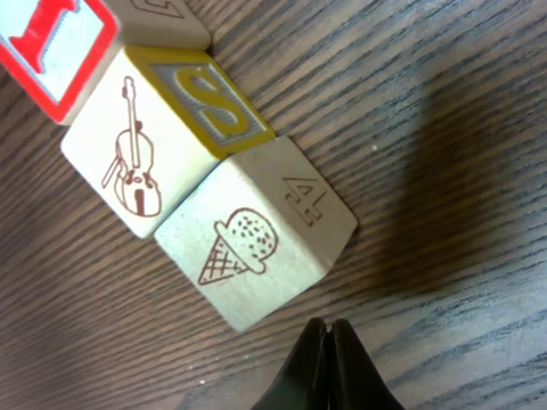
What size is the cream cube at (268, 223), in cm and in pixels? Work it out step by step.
Actual size ≈ 4.0 cm
Edges: (196, 285), (322, 177)
Apparent size = sqrt((322 - 196)^2 + (285 - 177)^2) = 166 px
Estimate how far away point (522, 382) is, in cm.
10.1
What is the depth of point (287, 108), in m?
0.096
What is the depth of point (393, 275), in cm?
10.3
